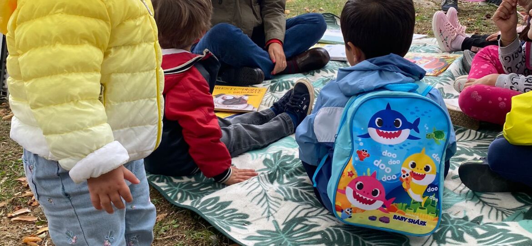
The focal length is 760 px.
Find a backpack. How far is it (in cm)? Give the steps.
Location: (390, 161)
Endpoints: (379, 229), (401, 84)
Size in pixels = √((401 - 379)² + (229 - 84)²) = 147 px
Real size ≈ 31.2 cm
Depth = focal length × real size / size in pixels = 760 × 31.2 / 147 = 161.3 cm
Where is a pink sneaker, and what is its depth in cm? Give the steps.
Location: (446, 33)
Endpoints: (435, 12), (455, 50)
Size in pixels = √((455 - 435)² + (50 - 12)²) = 43 px
Real size ≈ 15.0 cm
Depth = focal length × real size / size in pixels = 760 × 15.0 / 43 = 265.1 cm
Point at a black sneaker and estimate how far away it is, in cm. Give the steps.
Location: (486, 178)
Endpoints: (458, 169), (529, 189)
Size in pixels = √((529 - 458)² + (189 - 169)²) = 74 px
Real size ≈ 17.5 cm
Depth = focal length × real size / size in pixels = 760 × 17.5 / 74 = 179.7 cm
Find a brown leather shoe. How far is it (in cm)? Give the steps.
Location: (307, 61)
Endpoints: (279, 73), (328, 53)
Size in pixels = √((328 - 279)² + (73 - 53)²) = 53 px
Real size ≈ 17.9 cm
Depth = focal length × real size / size in pixels = 760 × 17.9 / 53 = 256.7 cm
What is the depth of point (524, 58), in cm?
212.9
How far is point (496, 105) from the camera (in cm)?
199.0
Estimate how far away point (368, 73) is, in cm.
168.1
